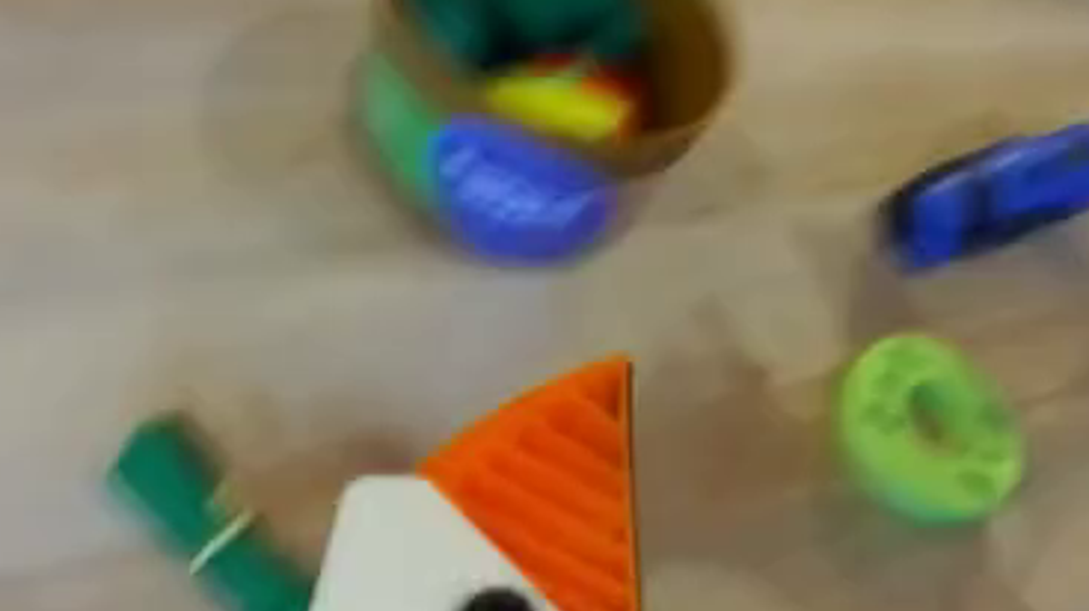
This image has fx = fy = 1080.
Operator: i need the depth for the green disc seen at (927, 425)
Robot: approx. 49.5 cm
Operator: Before I do anything, I need to know how wide the green disc seen at (927, 425) is.
Robot: approx. 8.8 cm
Operator: i need the depth for the bucket seen at (532, 191)
Robot: approx. 39.1 cm
